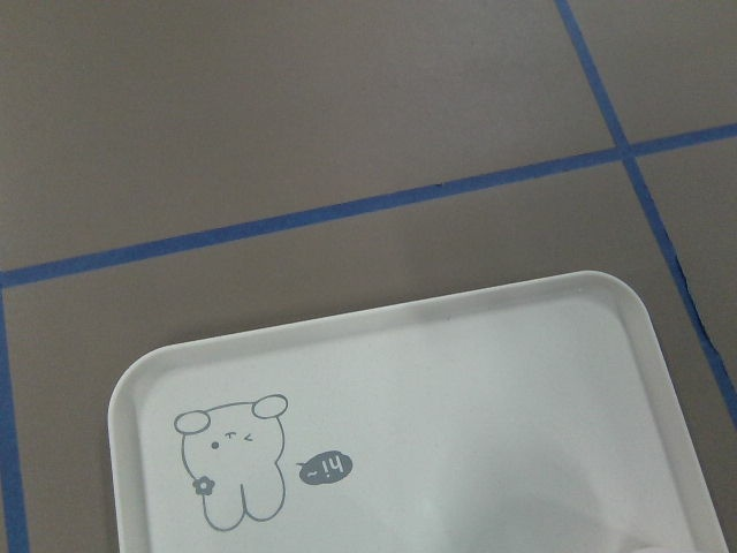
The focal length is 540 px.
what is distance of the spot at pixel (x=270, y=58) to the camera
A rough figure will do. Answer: 36cm.
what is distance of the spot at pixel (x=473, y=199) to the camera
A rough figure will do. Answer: 34cm.
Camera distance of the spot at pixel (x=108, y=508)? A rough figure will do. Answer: 27cm.
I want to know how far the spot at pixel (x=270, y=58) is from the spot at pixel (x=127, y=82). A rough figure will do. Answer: 9cm.
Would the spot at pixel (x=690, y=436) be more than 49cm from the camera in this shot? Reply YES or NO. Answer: NO.
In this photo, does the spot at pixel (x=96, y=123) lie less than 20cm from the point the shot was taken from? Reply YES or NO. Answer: NO.
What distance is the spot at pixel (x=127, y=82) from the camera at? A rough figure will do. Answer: 34cm.
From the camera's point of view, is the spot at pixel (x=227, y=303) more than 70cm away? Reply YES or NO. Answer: NO.
